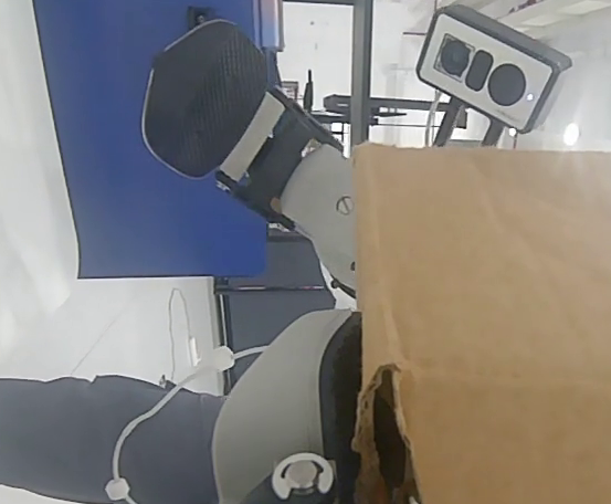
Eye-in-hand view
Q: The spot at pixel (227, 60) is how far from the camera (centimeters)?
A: about 22.5cm
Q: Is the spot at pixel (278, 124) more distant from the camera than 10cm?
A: yes
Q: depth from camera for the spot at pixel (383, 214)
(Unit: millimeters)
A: about 111mm
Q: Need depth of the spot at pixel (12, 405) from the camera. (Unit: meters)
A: about 0.915m
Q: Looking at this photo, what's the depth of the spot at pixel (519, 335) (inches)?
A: about 3.3in
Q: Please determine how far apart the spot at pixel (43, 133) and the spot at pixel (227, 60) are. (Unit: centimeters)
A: about 33.7cm
